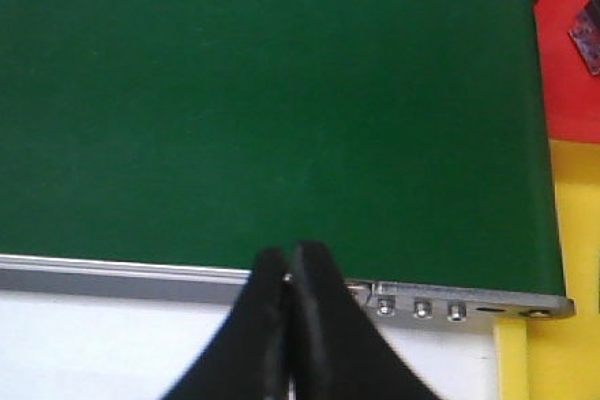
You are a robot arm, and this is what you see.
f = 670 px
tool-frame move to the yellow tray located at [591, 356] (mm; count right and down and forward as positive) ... (138, 147, 162)
